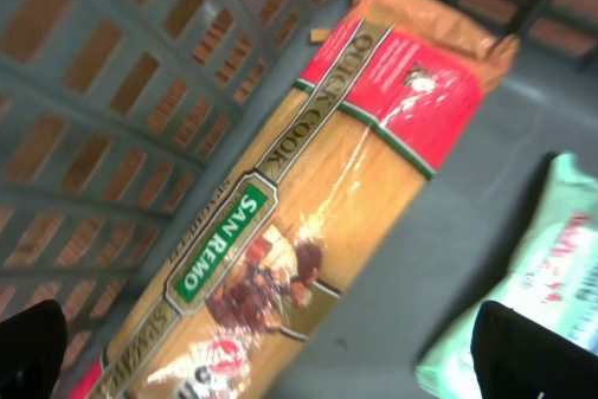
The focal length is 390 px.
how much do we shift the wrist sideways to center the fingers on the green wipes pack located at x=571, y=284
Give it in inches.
right: 5.2
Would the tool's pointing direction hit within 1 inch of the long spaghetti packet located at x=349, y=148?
nope
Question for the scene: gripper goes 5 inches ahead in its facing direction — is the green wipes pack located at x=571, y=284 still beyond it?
nope
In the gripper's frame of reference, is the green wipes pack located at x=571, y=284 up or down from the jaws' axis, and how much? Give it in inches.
down: 1.4
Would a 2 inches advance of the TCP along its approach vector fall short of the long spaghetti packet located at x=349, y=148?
yep
